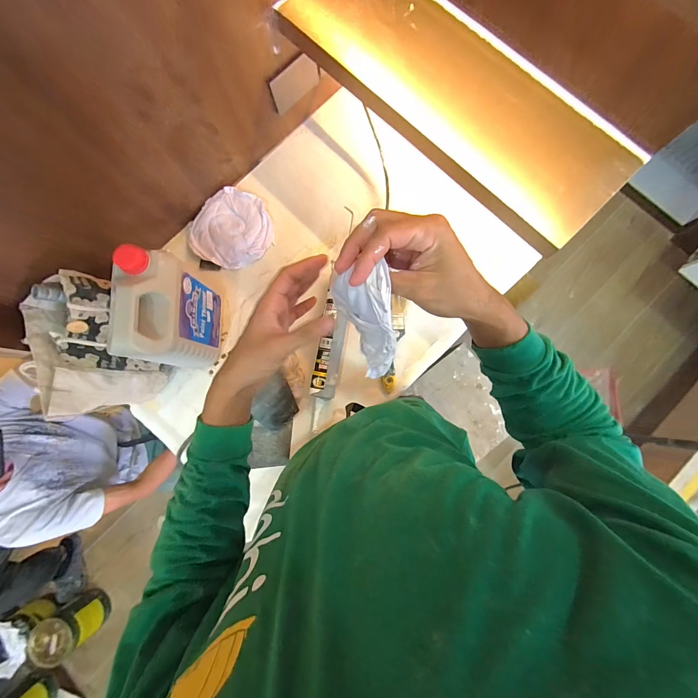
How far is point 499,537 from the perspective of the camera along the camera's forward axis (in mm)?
207

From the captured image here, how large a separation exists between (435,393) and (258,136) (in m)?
0.900

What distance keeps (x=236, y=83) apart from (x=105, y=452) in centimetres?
103.6

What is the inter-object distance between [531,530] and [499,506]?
0.086 feet

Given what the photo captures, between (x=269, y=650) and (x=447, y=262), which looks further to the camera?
(x=447, y=262)

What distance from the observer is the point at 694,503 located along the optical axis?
1.001m

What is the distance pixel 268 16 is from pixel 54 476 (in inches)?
42.97

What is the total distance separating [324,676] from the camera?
0.573ft

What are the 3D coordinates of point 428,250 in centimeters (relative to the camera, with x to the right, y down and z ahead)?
(6.5, -8.1, 26.9)

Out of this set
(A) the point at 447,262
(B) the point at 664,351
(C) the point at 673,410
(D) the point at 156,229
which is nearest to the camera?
(A) the point at 447,262

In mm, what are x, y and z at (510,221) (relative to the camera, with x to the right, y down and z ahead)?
(246, -194, 499)

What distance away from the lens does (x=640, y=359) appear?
1320mm

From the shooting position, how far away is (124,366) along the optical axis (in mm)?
617

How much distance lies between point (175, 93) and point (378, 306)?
53.0 centimetres

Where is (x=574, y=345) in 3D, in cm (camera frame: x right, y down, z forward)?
(96.7, -1.4, 140.4)

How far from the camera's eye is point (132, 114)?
49.7 centimetres

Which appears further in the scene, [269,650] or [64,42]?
[64,42]

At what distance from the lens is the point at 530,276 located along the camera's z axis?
54.37 inches

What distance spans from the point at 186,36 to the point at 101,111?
164 mm

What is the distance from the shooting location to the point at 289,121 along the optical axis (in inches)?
28.25

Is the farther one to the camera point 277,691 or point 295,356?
point 295,356

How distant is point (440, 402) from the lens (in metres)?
1.144

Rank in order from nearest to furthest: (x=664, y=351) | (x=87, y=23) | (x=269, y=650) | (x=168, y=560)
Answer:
(x=269, y=650)
(x=168, y=560)
(x=87, y=23)
(x=664, y=351)
